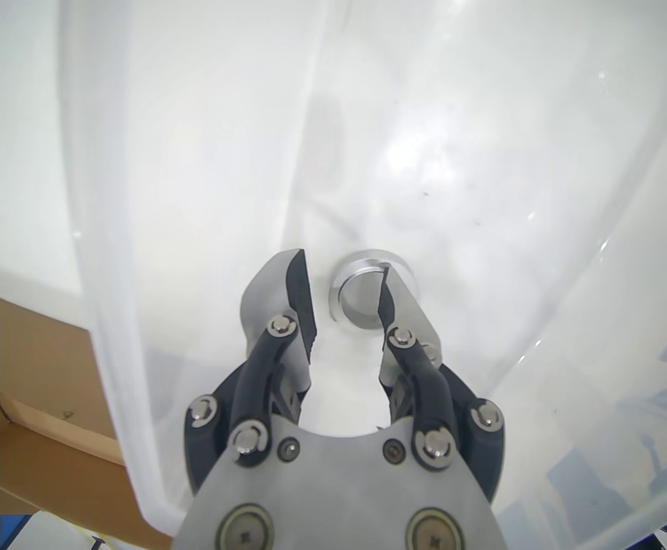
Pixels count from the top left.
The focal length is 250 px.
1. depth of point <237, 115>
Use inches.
Looks like 4.5 inches.
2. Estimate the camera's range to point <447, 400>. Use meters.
The depth is 0.068 meters.
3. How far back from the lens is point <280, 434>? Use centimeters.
It's roughly 6.2 centimeters from the lens.
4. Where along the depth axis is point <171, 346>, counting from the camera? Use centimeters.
Approximately 17.7 centimeters.
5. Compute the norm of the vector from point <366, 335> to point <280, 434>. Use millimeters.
Close to 108 millimeters.
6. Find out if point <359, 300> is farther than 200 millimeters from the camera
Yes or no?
no
